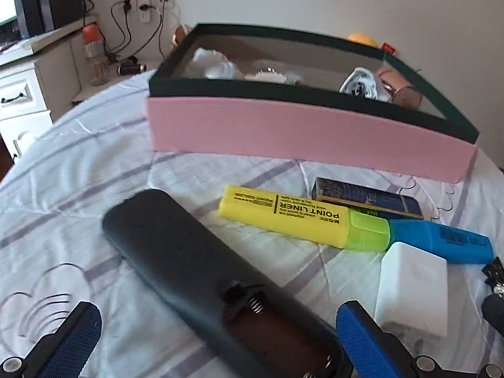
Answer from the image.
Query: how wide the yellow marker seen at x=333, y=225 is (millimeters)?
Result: 23 mm
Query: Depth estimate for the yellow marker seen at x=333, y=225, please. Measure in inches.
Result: 5.8 in
